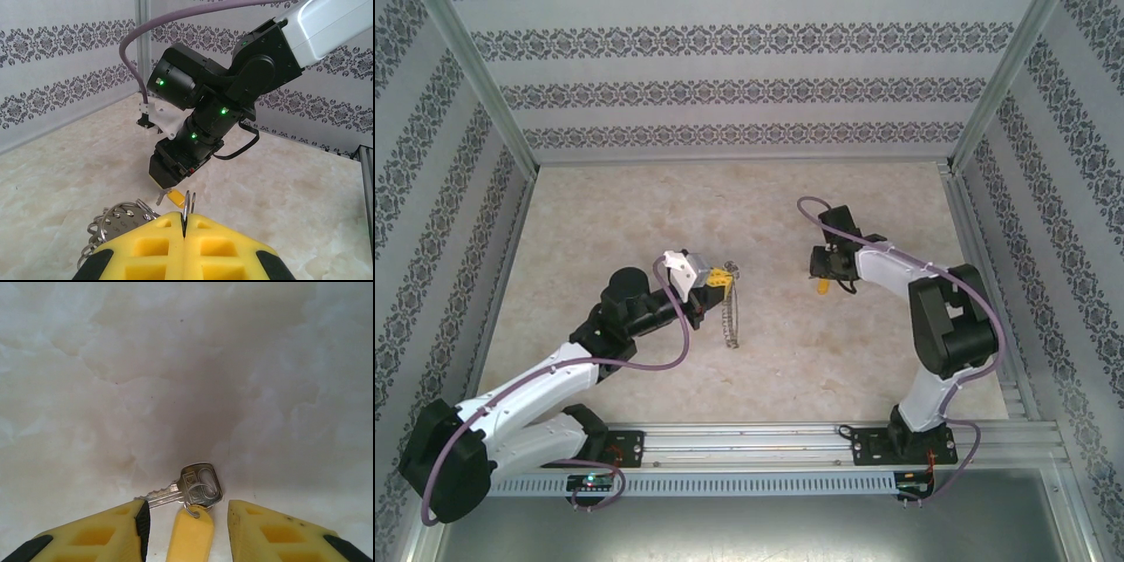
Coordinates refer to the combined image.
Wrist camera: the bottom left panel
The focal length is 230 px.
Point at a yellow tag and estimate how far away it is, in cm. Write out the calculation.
Location: (190, 536)
Opposite edges: (172, 531), (212, 540)
Span in pixels = √((212 − 172)² + (540 − 531)²) = 41 px
True span ≈ 2.2 cm
Distance = focal length × true span ÷ span in pixels = 230 × 2.2 ÷ 41 = 12.3 cm
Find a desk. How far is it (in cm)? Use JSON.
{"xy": [175, 369], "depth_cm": 12.8}
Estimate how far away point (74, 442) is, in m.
0.133
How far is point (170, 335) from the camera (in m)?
0.128
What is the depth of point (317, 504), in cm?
11.9
